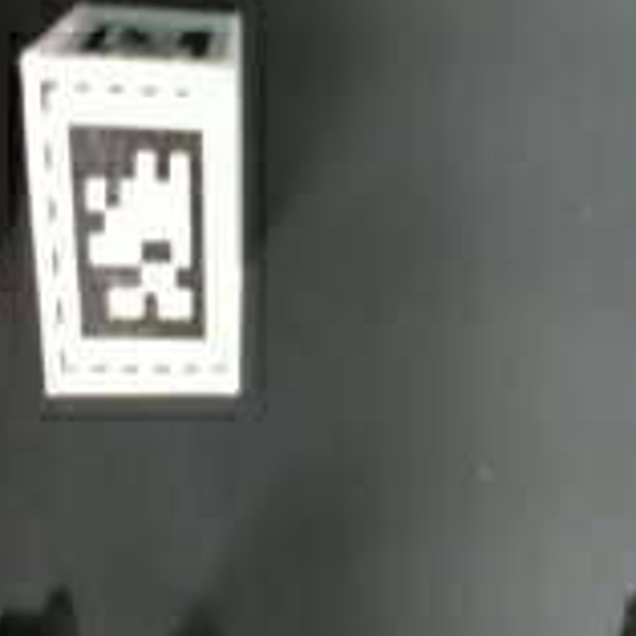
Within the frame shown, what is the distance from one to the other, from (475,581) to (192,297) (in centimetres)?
8.9

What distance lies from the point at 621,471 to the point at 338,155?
0.08 meters

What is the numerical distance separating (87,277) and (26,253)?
3.7 centimetres

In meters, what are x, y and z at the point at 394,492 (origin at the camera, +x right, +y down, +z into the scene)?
(0.018, 0.023, 0.152)

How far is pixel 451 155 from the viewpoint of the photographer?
136 mm

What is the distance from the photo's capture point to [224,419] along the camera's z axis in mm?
144

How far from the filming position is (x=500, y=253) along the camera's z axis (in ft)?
0.46

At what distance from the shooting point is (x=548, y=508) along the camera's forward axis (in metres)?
0.16

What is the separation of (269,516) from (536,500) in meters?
0.06

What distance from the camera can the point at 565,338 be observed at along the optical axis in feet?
0.48

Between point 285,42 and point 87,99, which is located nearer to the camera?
point 87,99

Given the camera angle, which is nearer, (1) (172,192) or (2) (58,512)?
(1) (172,192)

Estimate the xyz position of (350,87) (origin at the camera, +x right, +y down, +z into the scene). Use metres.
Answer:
(0.007, -0.027, 0.131)

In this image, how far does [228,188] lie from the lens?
0.335ft

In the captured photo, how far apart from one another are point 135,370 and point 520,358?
8.7 centimetres

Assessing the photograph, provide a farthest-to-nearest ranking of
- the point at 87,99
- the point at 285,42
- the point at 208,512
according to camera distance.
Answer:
1. the point at 208,512
2. the point at 285,42
3. the point at 87,99

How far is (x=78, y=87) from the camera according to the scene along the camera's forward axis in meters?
0.10

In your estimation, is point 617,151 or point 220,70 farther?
point 617,151

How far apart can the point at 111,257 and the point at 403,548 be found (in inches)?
3.30

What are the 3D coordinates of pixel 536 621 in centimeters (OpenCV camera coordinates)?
(5.5, 4.3, 16.4)

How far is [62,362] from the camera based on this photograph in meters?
0.10

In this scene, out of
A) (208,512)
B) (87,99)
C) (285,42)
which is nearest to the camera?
(87,99)

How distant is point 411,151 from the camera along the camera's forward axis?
13.5 centimetres
